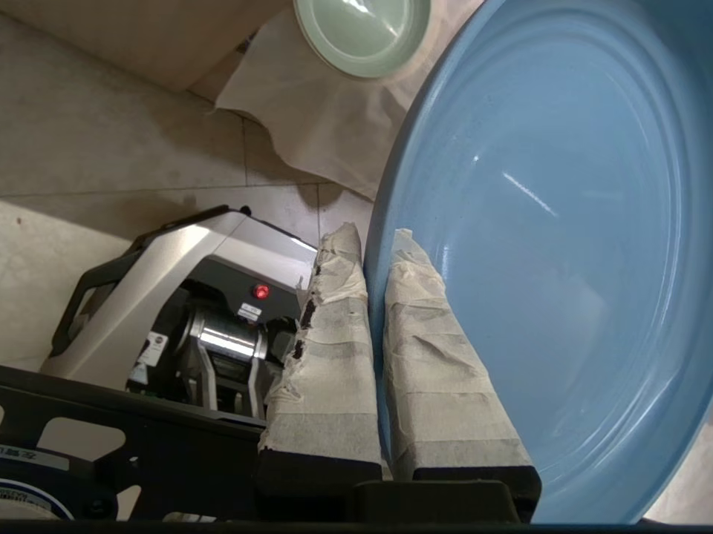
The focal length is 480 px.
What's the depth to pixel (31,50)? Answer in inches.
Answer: 33.4 inches
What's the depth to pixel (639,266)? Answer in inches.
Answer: 7.9 inches
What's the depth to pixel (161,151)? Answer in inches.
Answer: 38.7 inches
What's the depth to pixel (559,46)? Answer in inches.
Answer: 6.4 inches
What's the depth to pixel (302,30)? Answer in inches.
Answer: 23.2 inches
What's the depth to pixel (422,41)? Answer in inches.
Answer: 26.2 inches
